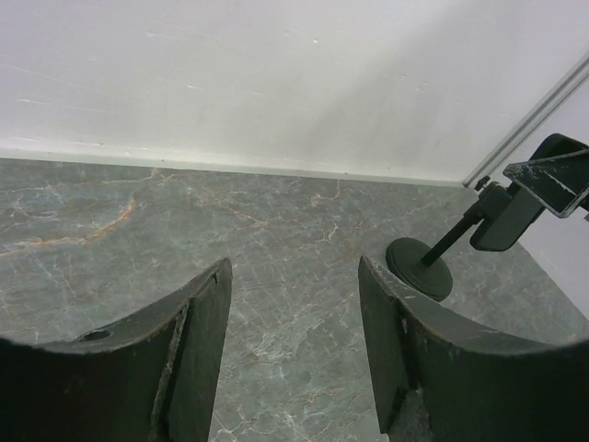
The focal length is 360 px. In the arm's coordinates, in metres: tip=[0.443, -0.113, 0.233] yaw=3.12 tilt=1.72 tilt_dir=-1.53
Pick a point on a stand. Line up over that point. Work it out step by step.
Stand: pixel (420, 267)
Where the gripper would land: (192, 437)
Offset right in the image ~ 0.277 m
Offset up in the image ~ 0.255 m
Image right, in the arm's axes = (cos(yaw), sin(yaw)) = (cos(3.12), sin(3.12)) = (-1.000, 0.022)
Image up, in the arm's axes = (-sin(yaw), cos(yaw)) = (-0.022, -1.000)
Move = offset right * image right + offset up * image up = 0.277 * (-1.000, 0.022) + 0.255 * (-0.022, -1.000) = (-0.283, -0.249) m
New position = tip + move = (0.443, -0.113) + (-0.283, -0.249) = (0.160, -0.362) m
Distance to move = sqrt((-0.283)**2 + (-0.249)**2) = 0.377 m
Lined up already (within 0.02 m)? 0.377 >= 0.02, so no
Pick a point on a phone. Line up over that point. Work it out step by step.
Phone: pixel (549, 180)
Where the gripper would land: (192, 437)
Offset right in the image ~ 0.260 m
Offset up in the image ~ 0.188 m
Image right, in the arm's axes = (cos(yaw), sin(yaw)) = (cos(3.12), sin(3.12)) = (-1.000, 0.022)
Image up, in the arm's axes = (-sin(yaw), cos(yaw)) = (-0.022, -1.000)
Move = offset right * image right + offset up * image up = 0.260 * (-1.000, 0.022) + 0.188 * (-0.022, -1.000) = (-0.264, -0.182) m
New position = tip + move = (0.443, -0.113) + (-0.264, -0.182) = (0.179, -0.295) m
Distance to move = sqrt((-0.264)**2 + (-0.182)**2) = 0.321 m
Lined up already (within 0.02 m)? 0.321 >= 0.02, so no
